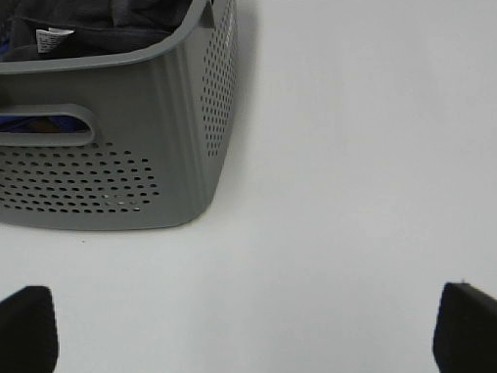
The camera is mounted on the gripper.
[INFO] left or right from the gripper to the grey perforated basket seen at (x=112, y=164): left
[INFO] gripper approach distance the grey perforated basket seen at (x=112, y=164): 25 cm
